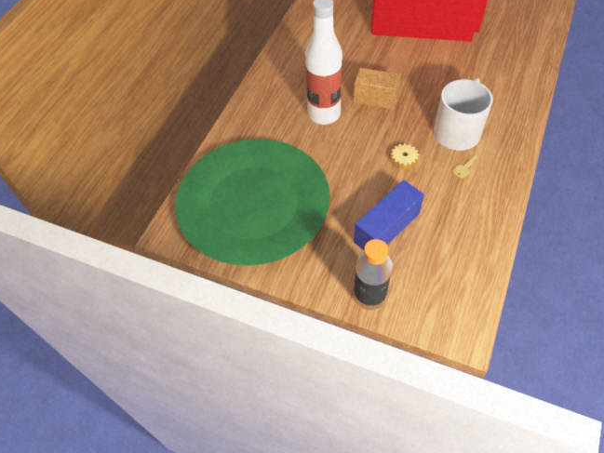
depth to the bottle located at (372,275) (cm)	74.3
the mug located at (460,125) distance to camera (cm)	93.0
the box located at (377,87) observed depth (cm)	100.5
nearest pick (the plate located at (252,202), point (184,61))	plate located at (252,202)
